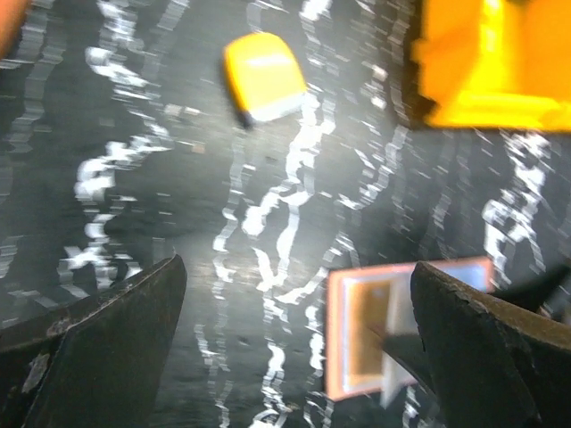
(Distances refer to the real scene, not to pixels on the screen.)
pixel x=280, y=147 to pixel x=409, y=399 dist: 249 millimeters
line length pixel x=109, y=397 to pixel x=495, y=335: 89 millimeters
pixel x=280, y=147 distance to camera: 278 millimeters
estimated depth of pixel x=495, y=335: 80 millimeters
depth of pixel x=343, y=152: 292 millimeters
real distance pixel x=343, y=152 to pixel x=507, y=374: 230 millimeters
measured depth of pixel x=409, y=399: 337 millimeters
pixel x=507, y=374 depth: 75 millimeters
